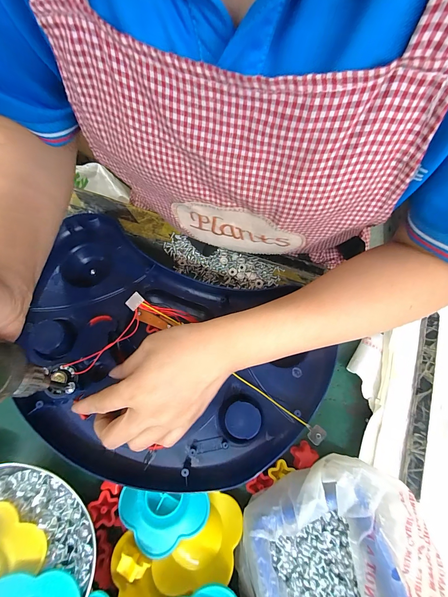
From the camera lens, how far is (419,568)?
0.188m

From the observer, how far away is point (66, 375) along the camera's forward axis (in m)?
0.247

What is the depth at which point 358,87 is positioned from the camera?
0.125 metres

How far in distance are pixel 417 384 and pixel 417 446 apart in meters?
0.062

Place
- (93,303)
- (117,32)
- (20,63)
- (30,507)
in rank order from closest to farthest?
(117,32), (20,63), (30,507), (93,303)

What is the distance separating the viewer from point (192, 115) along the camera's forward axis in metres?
0.161

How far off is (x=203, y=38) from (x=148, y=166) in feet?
0.280

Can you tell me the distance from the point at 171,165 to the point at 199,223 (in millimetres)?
80

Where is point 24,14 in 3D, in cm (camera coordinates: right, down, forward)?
(-12.7, -18.1, 16.9)

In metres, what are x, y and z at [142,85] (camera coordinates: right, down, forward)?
(-0.049, -0.127, 0.158)

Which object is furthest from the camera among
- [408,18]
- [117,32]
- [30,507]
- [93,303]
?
[93,303]

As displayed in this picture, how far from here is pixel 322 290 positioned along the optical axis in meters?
0.221

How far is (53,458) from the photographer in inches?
10.22

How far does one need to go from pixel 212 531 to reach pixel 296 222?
274 millimetres

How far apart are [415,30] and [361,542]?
1.024ft

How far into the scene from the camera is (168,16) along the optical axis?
139mm

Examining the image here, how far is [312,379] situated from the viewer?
264 millimetres

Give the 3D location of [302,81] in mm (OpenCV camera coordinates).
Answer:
(38, -104, 128)

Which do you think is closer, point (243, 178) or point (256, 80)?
point (256, 80)

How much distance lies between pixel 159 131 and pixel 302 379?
0.802 ft

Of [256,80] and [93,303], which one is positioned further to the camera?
[93,303]

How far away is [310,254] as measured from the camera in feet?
1.180

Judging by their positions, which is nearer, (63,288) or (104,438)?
(104,438)
